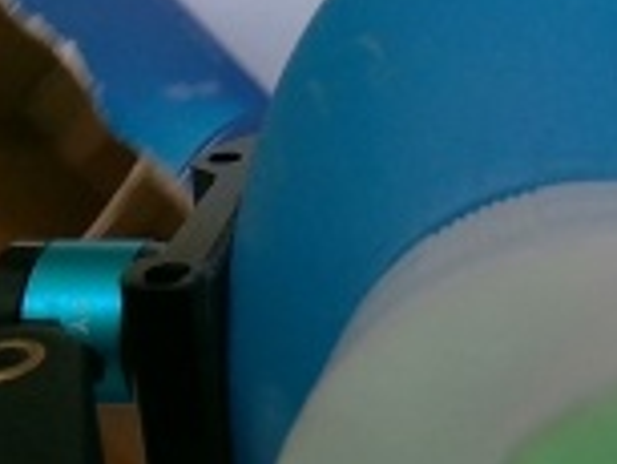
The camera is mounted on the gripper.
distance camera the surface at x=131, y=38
328 millimetres.
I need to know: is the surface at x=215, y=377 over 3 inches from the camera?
Yes.
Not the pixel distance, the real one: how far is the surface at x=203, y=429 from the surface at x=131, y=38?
250 millimetres.
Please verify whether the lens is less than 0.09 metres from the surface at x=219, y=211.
No.
